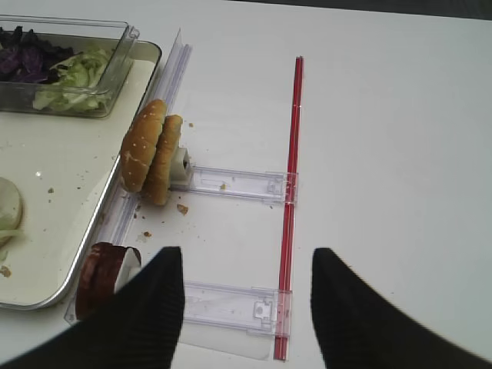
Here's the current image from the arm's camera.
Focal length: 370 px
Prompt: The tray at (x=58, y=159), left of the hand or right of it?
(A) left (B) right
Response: (A) left

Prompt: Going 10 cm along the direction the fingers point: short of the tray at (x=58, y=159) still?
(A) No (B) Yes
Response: (B) Yes

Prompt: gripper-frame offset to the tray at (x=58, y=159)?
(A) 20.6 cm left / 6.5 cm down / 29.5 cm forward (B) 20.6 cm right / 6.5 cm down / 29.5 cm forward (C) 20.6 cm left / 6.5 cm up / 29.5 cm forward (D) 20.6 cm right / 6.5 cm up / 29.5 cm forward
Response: (A) 20.6 cm left / 6.5 cm down / 29.5 cm forward

